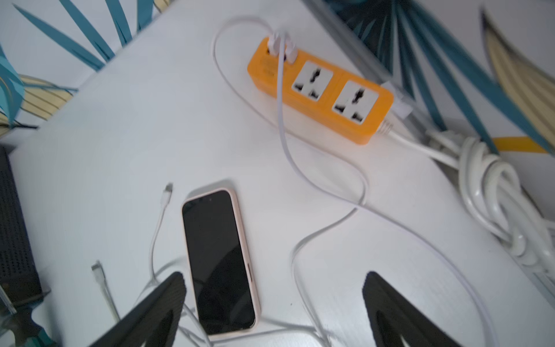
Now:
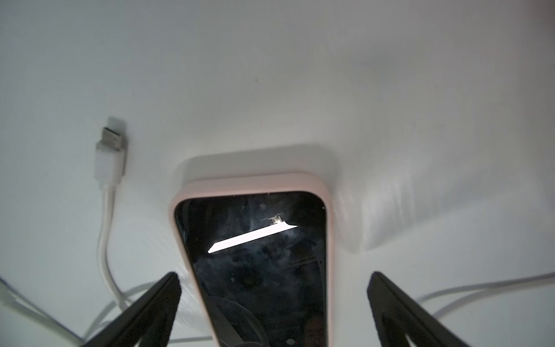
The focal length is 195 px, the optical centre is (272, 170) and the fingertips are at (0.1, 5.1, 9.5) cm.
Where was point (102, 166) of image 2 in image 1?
[163, 195]
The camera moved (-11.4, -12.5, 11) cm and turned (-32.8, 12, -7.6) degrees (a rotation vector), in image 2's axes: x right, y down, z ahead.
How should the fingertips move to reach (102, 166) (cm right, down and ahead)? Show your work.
In image 1: (163, 195)
Lens distortion: small, but non-square pixels can throw off triangulation
Depth ~ 8.7 cm
Right of the camera = (x - centre x) * depth / focal length = (102 - 272) * 8.7 / 195 = -7.6 cm
Down from the camera = (y - centre y) * depth / focal length = (166 - 170) * 8.7 / 195 = -0.2 cm
Offset = (right, down, depth) - fingertips = (-7.6, -0.2, 8.7) - (0.1, 5.1, 9.5) = (-7.7, -5.3, -0.8) cm
Would closing now pinch that exact spot? no
